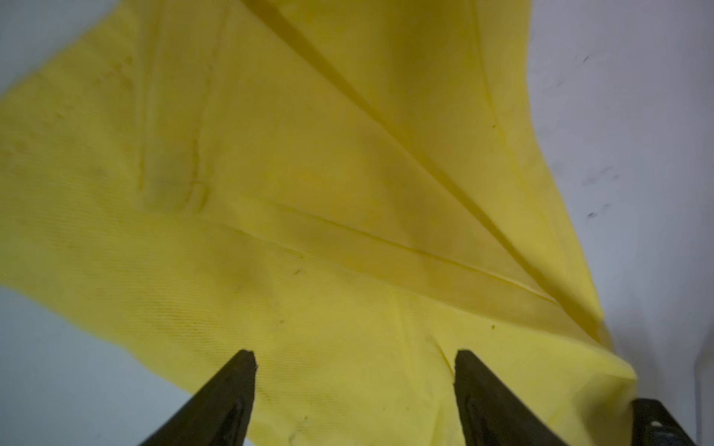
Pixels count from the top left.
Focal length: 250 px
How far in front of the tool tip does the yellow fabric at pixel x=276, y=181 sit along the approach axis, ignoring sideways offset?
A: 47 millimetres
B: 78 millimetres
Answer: A: 47 millimetres
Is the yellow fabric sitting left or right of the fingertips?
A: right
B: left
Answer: B: left
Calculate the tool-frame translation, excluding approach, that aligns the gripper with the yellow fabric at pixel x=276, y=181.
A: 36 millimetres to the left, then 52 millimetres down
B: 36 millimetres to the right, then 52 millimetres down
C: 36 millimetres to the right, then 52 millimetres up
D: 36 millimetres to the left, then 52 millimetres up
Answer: D: 36 millimetres to the left, then 52 millimetres up
